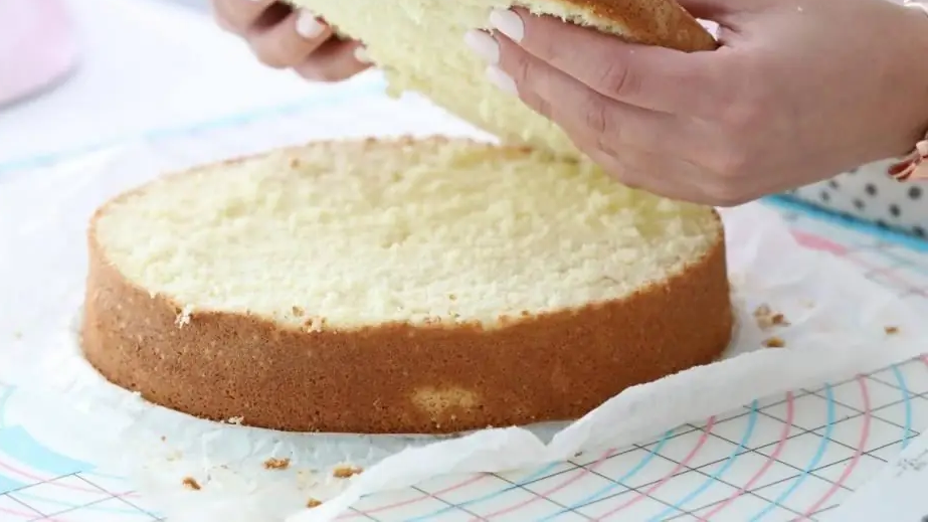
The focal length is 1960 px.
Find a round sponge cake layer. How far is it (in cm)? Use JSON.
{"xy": [402, 288], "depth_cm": 66.6}
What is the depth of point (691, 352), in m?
0.683
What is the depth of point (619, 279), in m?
0.672
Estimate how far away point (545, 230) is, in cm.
70.2
